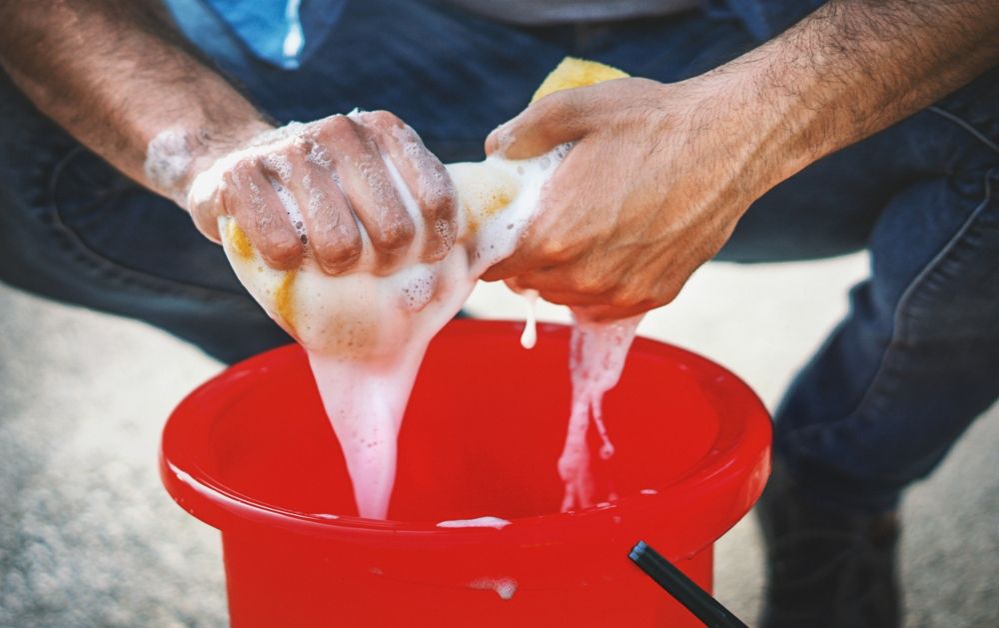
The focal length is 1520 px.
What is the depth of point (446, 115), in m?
0.969
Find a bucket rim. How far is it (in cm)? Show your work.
Pixel: (693, 484)
Edge pixels: (159, 464), (768, 454)
Size in the image = sqrt((768 - 159)^2 + (464 - 454)^2) = 609 px
Real size: about 27.8 cm
Depth = focal length * real size / size in the image = 1520 * 27.8 / 609 = 69.4 cm
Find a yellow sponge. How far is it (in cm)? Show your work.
Pixel: (575, 76)
Edge pixels: (534, 92), (626, 73)
Size in the image = sqrt((626 - 534)^2 + (92 - 73)^2) = 94 px
Real size: about 4.9 cm
Depth = focal length * real size / size in the image = 1520 * 4.9 / 94 = 79.2 cm
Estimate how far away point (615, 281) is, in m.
0.754
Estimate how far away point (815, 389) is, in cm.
99.9
